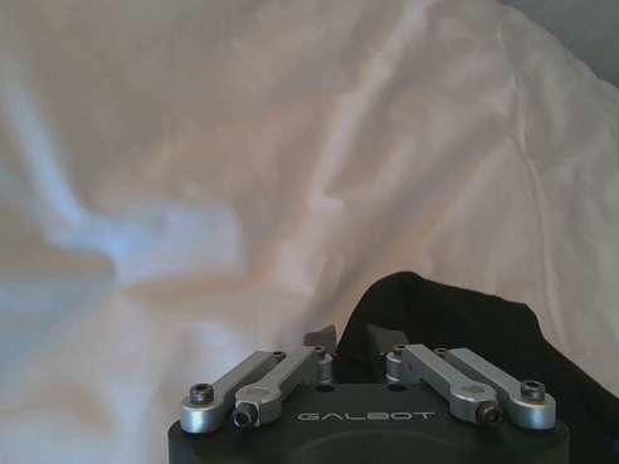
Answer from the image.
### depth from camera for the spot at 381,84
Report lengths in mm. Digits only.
465

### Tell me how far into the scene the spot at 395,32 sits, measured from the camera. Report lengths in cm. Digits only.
59.0

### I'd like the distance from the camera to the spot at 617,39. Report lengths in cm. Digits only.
297.7

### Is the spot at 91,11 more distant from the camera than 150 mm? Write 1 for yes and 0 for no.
1

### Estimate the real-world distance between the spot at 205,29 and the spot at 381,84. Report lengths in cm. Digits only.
17.6

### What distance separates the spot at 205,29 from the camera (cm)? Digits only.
36.5

